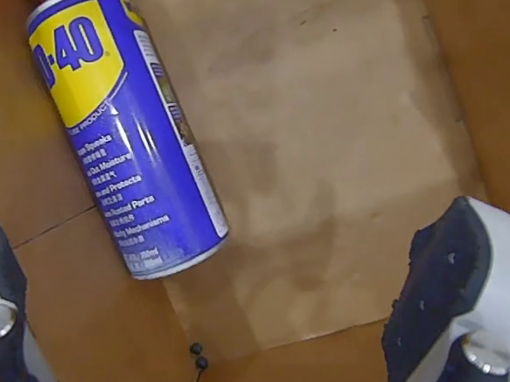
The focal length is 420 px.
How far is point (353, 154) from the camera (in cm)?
26.4
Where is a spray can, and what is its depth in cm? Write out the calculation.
Pixel: (119, 134)
Endpoints: (64, 126), (168, 82)
Span in pixels = sqrt((168 - 64)^2 + (126 - 82)^2) = 113 px
Actual span ≈ 6.3 cm
Distance from the camera = focal length * actual span / span in pixels = 420 * 6.3 / 113 = 23.4 cm
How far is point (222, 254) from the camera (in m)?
0.292
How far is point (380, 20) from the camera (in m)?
0.246
